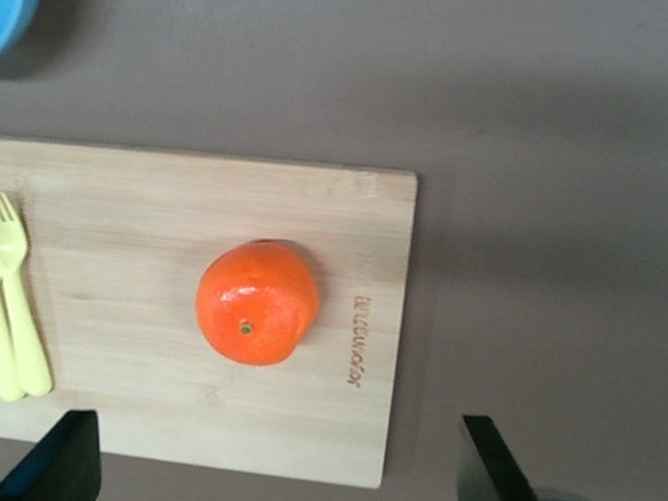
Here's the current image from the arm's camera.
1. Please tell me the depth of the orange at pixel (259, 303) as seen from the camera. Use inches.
It's about 14.0 inches away.
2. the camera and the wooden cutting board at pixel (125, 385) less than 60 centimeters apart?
yep
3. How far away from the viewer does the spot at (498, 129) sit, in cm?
Estimated at 37.5 centimeters.
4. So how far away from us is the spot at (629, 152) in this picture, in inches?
It's roughly 14.7 inches from the lens.
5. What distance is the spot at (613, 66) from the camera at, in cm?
Somewhere near 35.7 centimeters.
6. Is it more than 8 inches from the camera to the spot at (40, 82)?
yep
